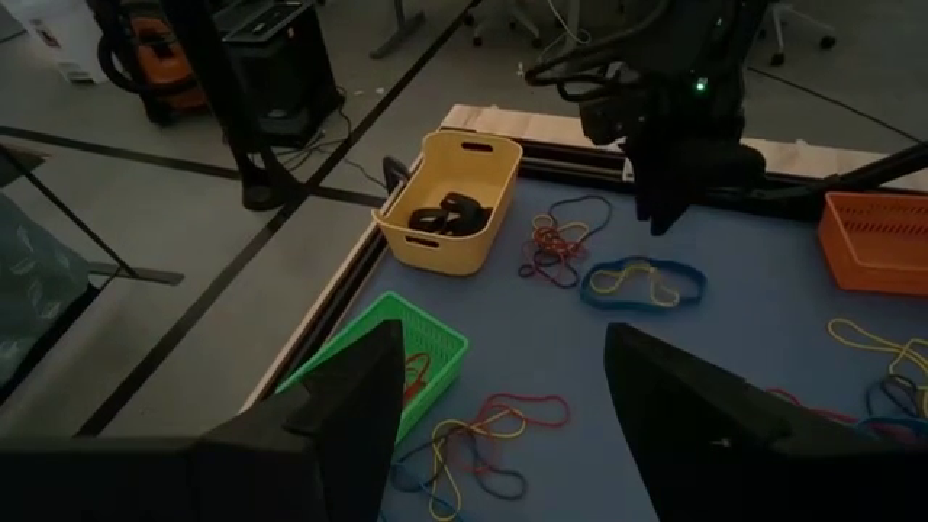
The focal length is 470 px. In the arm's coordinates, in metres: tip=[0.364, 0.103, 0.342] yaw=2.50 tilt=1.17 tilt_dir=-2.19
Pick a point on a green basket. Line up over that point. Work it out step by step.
Green basket: pixel (429, 338)
Where the gripper would land: below the picture
Offset right in the picture ≈ -0.067 m
Offset up in the picture ≈ 0.236 m
Picture right, in the arm's axes = (cos(yaw), sin(yaw)) = (cos(2.50), sin(2.50)) = (-0.801, 0.598)
Picture up, in the arm's axes = (-sin(yaw), cos(yaw)) = (-0.598, -0.801)
Move = offset right × picture right + offset up × picture up = -0.067 × (-0.801, 0.598) + 0.236 × (-0.598, -0.801) = (-0.087, -0.229) m
New position = tip + move = (0.364, 0.103) + (-0.087, -0.229) = (0.277, -0.126) m
Length of the move = √((-0.087)² + (-0.229)²) = 0.245 m
Lined up to begin with (within 0.02 m)? 0.245 ≥ 0.02, so no
